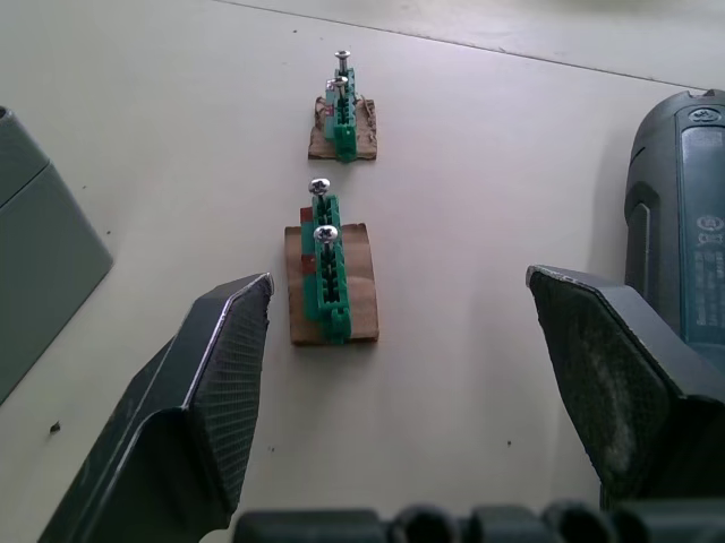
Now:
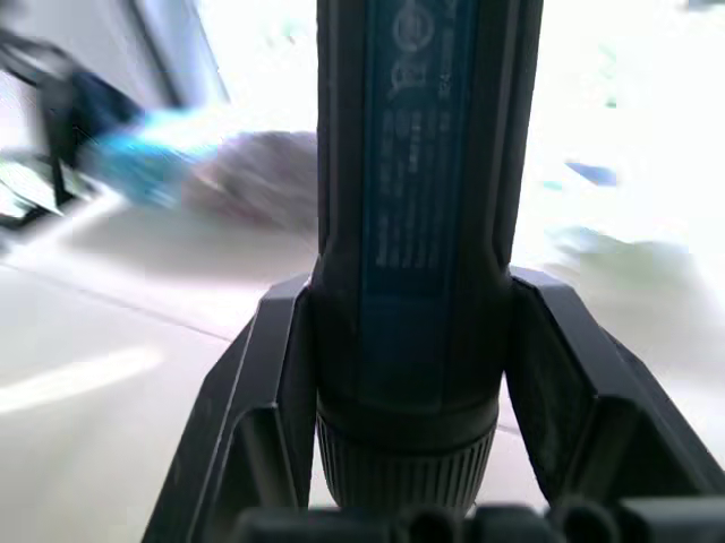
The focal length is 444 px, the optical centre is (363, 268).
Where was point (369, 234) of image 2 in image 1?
moved
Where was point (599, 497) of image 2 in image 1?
on the gripper
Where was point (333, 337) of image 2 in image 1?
moved
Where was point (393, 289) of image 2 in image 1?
moved
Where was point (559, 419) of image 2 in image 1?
on the gripper
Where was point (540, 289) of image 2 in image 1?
on the gripper
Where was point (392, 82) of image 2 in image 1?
moved
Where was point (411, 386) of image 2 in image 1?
moved
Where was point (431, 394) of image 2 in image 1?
moved
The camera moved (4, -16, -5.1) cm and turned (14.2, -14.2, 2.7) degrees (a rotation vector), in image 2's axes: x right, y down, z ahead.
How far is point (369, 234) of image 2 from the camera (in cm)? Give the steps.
Same point in image 1: it moved, so can't triangulate
Depth by eye ≈ 6.9 cm
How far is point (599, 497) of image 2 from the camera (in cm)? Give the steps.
Same point in image 1: it moves with the camera, so can't triangulate
Depth by eye ≈ 6.1 cm
